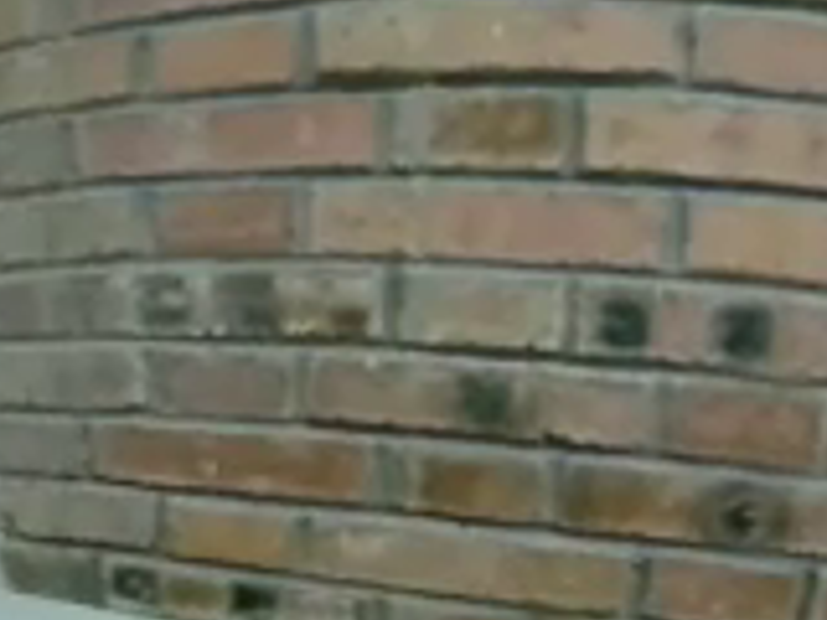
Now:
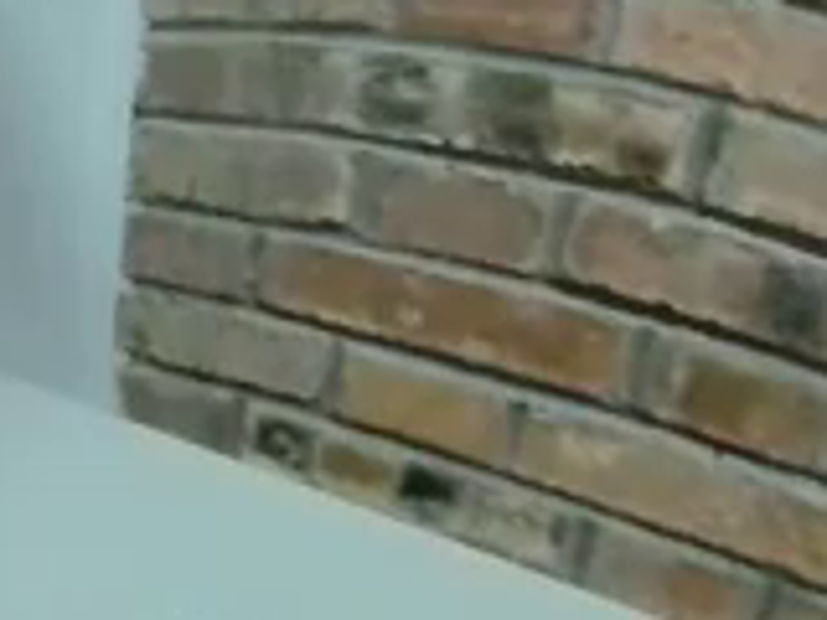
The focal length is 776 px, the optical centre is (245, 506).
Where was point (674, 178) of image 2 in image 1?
[375, 327]
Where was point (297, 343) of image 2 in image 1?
[129, 503]
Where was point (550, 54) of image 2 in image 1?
[267, 253]
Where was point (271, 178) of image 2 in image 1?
[86, 378]
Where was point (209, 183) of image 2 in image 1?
[41, 388]
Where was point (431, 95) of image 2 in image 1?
[189, 299]
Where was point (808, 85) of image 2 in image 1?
[459, 234]
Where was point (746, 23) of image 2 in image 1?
[405, 199]
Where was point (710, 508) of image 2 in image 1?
[468, 570]
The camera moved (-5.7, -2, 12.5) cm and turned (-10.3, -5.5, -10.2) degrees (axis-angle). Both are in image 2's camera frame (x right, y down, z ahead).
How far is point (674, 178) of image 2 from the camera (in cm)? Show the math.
In image 1: (375, 327)
Lens distortion: too large to triangulate
Depth by eye ≈ 36.1 cm
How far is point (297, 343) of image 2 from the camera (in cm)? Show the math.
In image 1: (129, 503)
Lens distortion: small
Corrected for the turn = (129, 503) rotated by (10.3, 5.5, 10.2) degrees = (218, 349)
Parallax in x = 218 - 297 = -79 px
Pixels from centre = 218 - 245 = -27 px
Depth = (focal length × move right - pixels from centre × move ahead) / parallax = (776 × (-5.7) - (-27) × 12.5) / (-79) = (-4423.2 - (-337.5)) / (-79) = -4085.7 / (-79) = 51.7 cm
